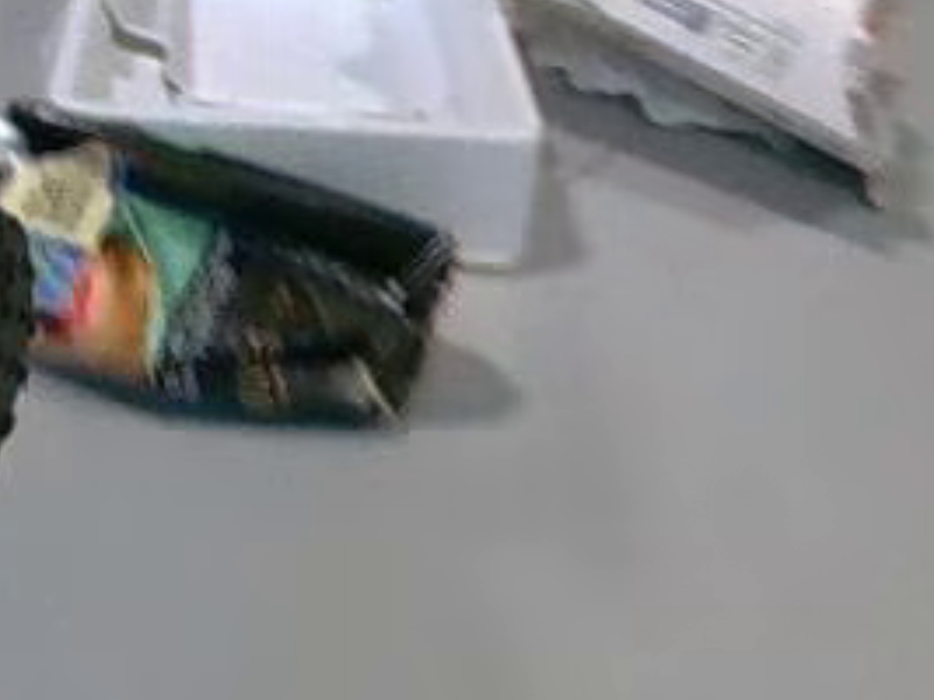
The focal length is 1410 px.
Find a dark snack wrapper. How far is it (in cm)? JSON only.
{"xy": [204, 281], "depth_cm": 24.8}
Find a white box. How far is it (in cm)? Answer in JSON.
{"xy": [281, 8], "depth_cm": 38.2}
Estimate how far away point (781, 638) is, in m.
0.231
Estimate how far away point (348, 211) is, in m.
0.246
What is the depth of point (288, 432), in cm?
25.0
